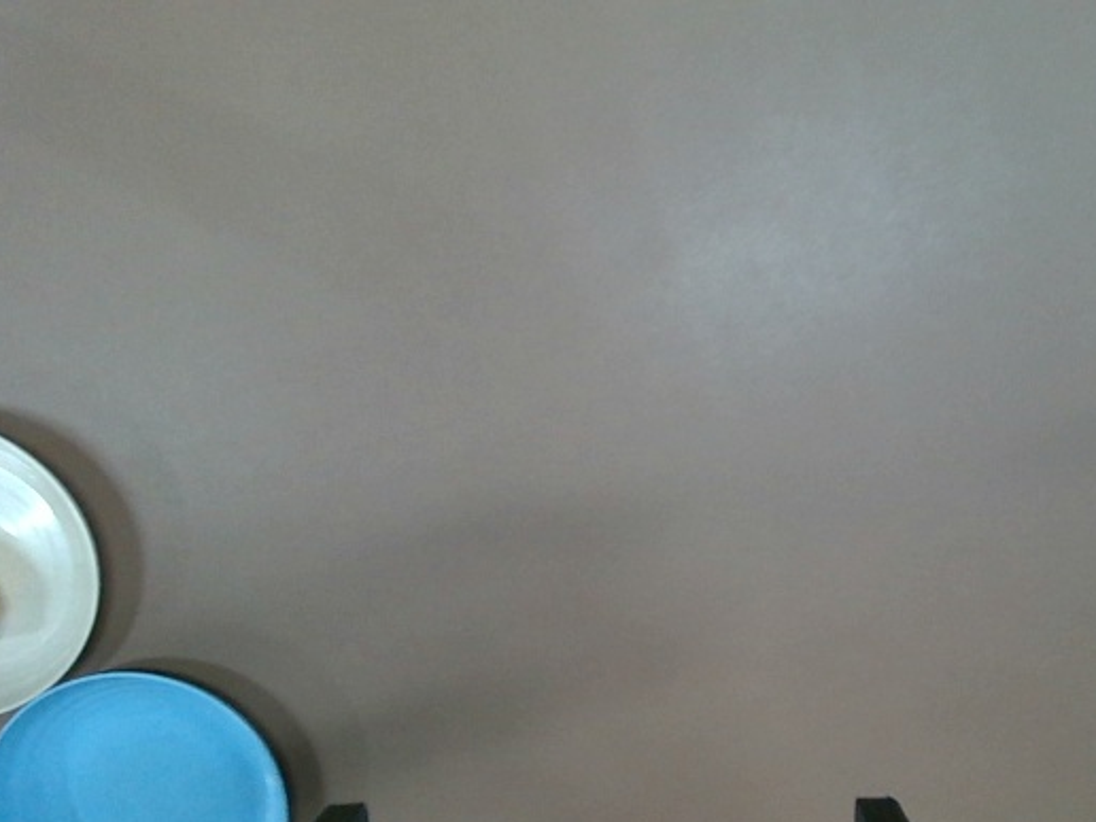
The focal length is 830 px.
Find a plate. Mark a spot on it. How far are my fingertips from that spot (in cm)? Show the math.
Where the fingertips would meet: at (615, 812), depth ≈ 16.4 cm
Plate: at (39, 542), depth ≈ 51.2 cm
Ahead = object depth - fingertip depth = 51.2 - 16.4 = 34.8 cm
Right of the fingertips ≈ -38.6 cm
Down from the fingertips ≈ -4.1 cm
Total distance = sqrt(ahead^2 + right^2 + down^2) = sqrt(34.8^2 + (-38.6)^2 + (-4.1)^2) = 52.1 cm
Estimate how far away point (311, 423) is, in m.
0.53
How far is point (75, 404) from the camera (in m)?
0.51
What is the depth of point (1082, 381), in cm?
54.6
